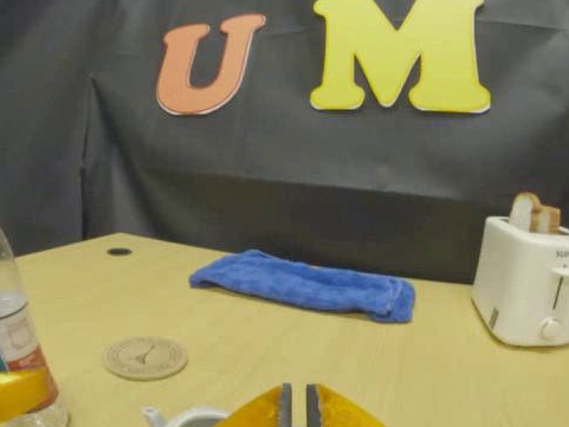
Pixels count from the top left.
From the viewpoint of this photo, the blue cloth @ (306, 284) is 58.1 centimetres away.
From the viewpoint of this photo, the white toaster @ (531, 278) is 36.9 centimetres away.
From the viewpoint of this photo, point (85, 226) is 113.8 centimetres away.
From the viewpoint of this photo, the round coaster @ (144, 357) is 34.5 centimetres away.
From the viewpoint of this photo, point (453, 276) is 64.6 centimetres away.
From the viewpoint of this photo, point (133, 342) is 37.5 centimetres away.
